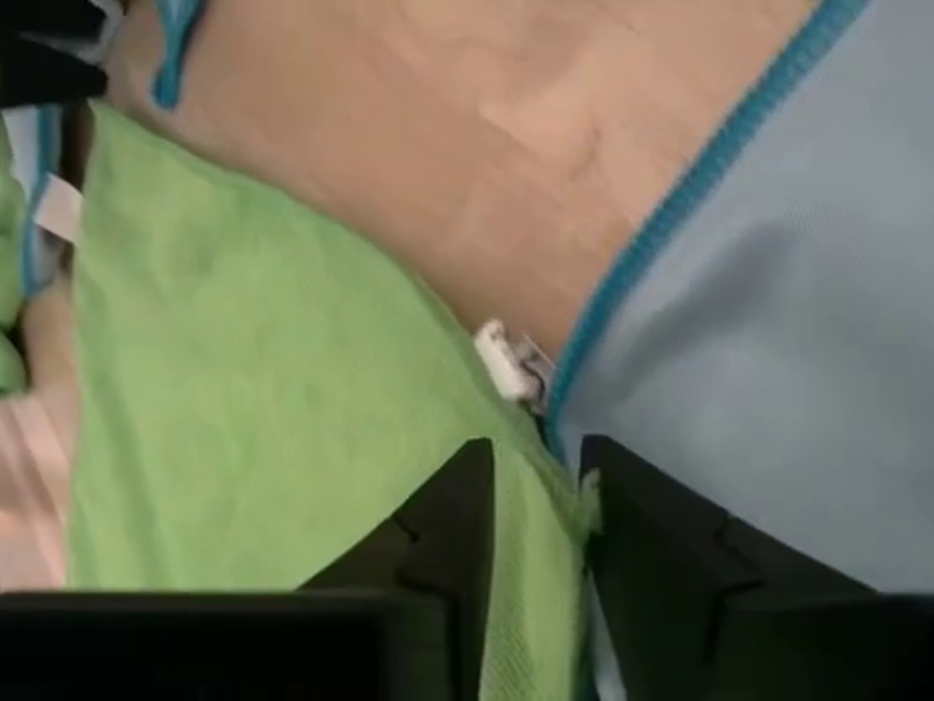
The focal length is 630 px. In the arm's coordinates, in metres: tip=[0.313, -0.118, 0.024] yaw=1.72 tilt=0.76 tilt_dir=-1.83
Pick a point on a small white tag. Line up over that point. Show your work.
Small white tag: at (510, 361)
Spot straight below the gripper: (602, 439)
Gap right in the image: about -0.023 m
Gap up in the image: about 0.014 m
Image right, in the arm's axes = (cos(yaw), sin(yaw)) = (cos(1.72), sin(1.72)) = (-0.149, 0.989)
Image up, in the arm's axes = (-sin(yaw), cos(yaw)) = (-0.989, -0.149)
Move = gap right * image right + gap up * image up = -0.023 * (-0.149, 0.989) + 0.014 * (-0.989, -0.149) = (-0.010, -0.025) m
New position = tip + move = (0.313, -0.118) + (-0.010, -0.025) = (0.303, -0.143) m
Distance to move = sqrt((-0.010)^2 + (-0.025)^2) = 0.027 m
Lined up before the move (within 0.02 m)? 0.027 >= 0.02, so no
